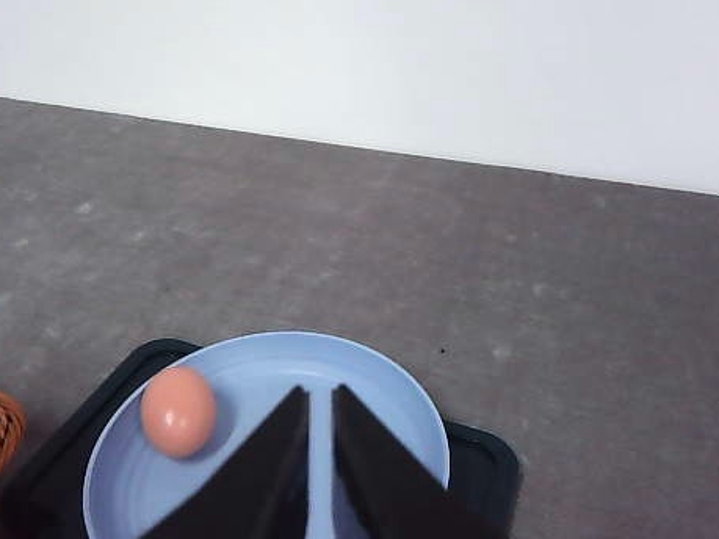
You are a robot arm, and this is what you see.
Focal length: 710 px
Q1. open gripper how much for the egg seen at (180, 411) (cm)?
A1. 4.4 centimeters

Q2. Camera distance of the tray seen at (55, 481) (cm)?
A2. 41.8 centimeters

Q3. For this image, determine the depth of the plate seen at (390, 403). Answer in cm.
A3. 43.6 centimeters

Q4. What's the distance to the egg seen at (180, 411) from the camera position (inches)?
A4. 16.1 inches

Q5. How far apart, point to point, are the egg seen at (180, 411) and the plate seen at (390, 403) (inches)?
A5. 5.0 inches

